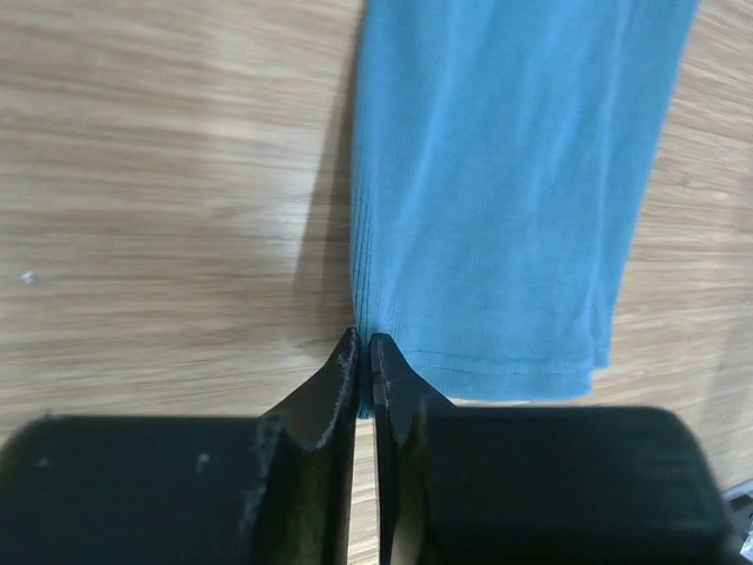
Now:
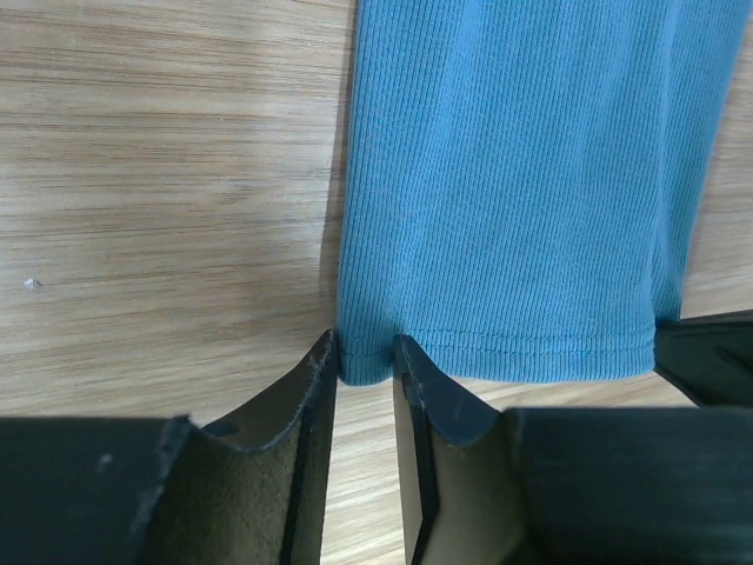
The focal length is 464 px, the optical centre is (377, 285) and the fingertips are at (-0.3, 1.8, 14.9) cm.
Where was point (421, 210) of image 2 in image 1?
[403, 240]
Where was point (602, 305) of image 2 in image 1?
[550, 333]
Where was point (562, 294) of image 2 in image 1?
[516, 322]
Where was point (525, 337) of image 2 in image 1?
[482, 359]
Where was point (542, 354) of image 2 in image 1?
[497, 375]
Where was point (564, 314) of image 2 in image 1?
[516, 339]
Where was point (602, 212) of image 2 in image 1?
[552, 251]
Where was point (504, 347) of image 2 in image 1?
[463, 367]
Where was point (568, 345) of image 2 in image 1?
[520, 368]
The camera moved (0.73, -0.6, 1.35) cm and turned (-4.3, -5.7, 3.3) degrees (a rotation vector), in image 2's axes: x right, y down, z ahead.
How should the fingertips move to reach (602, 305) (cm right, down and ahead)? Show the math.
Same point in image 1: (550, 333)
Lens distortion: small
Without the rotation = (550, 333) rotated by (4.3, 5.7, -3.3) degrees = (606, 288)
Parallax in y = 288 - 305 = -17 px
Pixels from centre = 288 - 285 = 3 px
Depth = (focal length * move down - pixels from centre * move ahead) / parallax = (464 * (-0.6) - 3 * 1.35) / (-17) = (-278.4 - 4.05) / (-17) = -282.45 / (-17) = 16.6 cm
Right of the camera = (x - centre x) * depth / focal length = (602 - 377) * 16.6 / 464 = 8.0 cm
Down from the camera = (y - centre y) * depth / focal length = (305 - 285) * 16.6 / 464 = 0.7 cm
Offset = (right, down, depth) - fingertips = (8.0, 0.7, 16.6) - (-0.3, 1.8, 14.9) = (8.3, -1.1, 1.7) cm
Would closing now pinch that exact spot? no
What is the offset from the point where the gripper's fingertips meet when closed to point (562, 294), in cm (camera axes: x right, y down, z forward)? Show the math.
Same point in image 1: (516, 322)
Lens distortion: small
Without the rotation = (516, 322) rotated by (4.3, 5.7, -3.3) degrees = (569, 278)
Parallax in y = 278 - 294 = -16 px
Pixels from centre = 278 - 285 = -7 px
Depth = (focal length * move down - pixels from centre * move ahead) / parallax = (464 * (-0.6) - (-7) * 1.35) / (-16) = (-278.4 - (-9.45)) / (-16) = -268.95 / (-16) = 16.8 cm
Right of the camera = (x - centre x) * depth / focal length = (562 - 377) * 16.8 / 464 = 6.7 cm
Down from the camera = (y - centre y) * depth / focal length = (294 - 285) * 16.8 / 464 = 0.3 cm
Offset = (right, down, depth) - fingertips = (6.7, 0.3, 16.8) - (-0.3, 1.8, 14.9) = (7.0, -1.5, 1.9) cm
Would closing now pinch that exact spot? no
